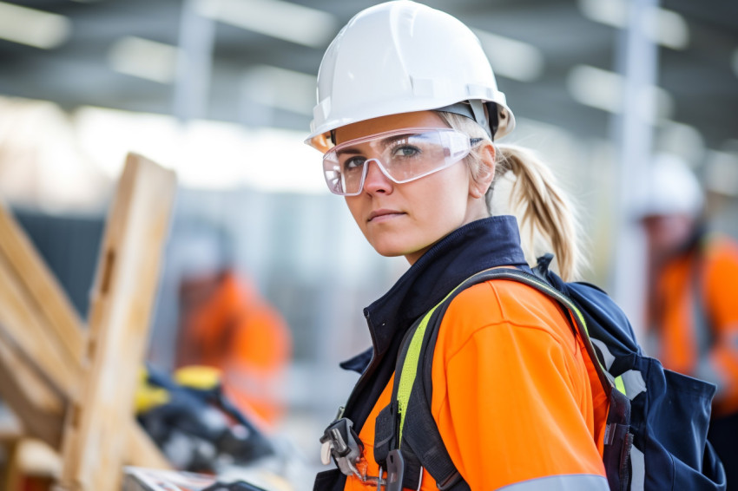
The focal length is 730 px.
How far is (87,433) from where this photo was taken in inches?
75.2

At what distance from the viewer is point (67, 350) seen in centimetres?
239

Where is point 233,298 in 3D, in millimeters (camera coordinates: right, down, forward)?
(-966, 382, 5250)

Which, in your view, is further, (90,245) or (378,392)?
(90,245)

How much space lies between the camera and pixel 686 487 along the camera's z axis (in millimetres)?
1152

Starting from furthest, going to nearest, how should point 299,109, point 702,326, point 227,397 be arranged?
point 299,109
point 702,326
point 227,397

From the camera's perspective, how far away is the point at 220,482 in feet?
4.97

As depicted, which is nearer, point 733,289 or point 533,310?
point 533,310

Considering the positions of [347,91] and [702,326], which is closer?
[347,91]

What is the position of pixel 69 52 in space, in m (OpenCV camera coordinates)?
(-3.91, -2.52, 9.57)

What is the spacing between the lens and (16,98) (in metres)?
10.0

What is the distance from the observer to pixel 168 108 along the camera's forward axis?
1048 cm

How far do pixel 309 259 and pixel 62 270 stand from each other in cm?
330

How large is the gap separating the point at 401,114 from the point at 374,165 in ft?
0.41

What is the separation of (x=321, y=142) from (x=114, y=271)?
2.26 feet

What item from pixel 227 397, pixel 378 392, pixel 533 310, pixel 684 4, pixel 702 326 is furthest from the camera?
pixel 684 4

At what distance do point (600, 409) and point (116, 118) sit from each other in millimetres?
9910

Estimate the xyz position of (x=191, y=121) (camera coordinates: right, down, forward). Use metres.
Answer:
(-1.78, -1.24, 7.35)

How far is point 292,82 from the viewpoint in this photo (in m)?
8.59

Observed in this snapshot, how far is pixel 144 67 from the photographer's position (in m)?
9.64

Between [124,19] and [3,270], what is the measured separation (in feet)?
22.7

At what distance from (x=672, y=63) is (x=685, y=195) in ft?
6.81

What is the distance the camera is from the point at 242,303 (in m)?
5.26
